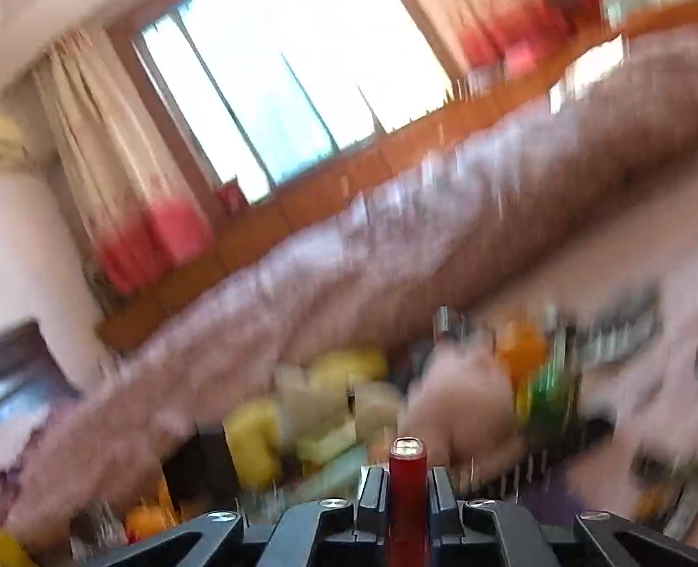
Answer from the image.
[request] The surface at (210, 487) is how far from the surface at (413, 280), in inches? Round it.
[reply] About 11 inches.
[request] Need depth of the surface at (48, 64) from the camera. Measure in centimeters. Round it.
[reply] About 260 centimeters.
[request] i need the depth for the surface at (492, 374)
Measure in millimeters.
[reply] About 298 millimeters.
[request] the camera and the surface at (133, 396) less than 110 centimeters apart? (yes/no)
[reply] Yes.
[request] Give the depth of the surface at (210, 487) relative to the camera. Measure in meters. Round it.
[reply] About 0.36 meters.
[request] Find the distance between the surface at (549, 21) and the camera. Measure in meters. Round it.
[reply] About 2.38 meters.
